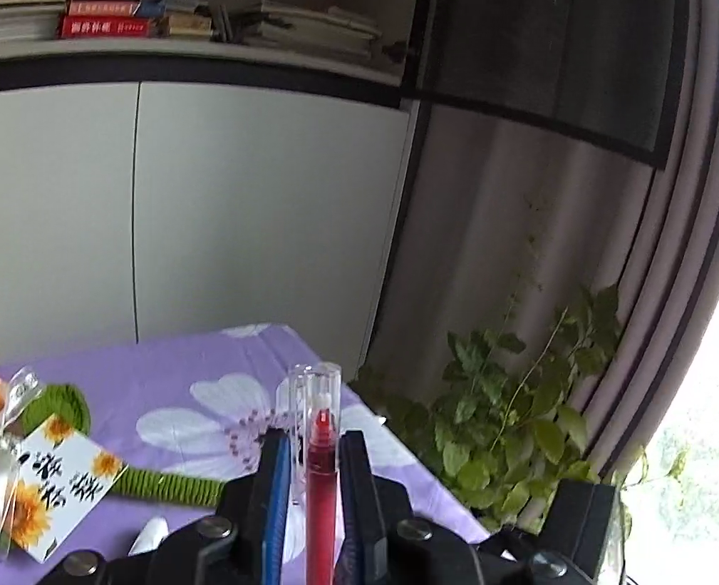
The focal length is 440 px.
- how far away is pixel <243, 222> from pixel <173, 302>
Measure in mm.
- ~181 mm
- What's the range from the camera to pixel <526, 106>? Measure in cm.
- ~64.2 cm
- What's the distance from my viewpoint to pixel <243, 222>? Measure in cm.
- ~71.8 cm
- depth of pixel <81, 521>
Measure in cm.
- ~24.5 cm
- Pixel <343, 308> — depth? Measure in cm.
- ~95.1 cm
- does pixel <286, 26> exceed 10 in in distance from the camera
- yes
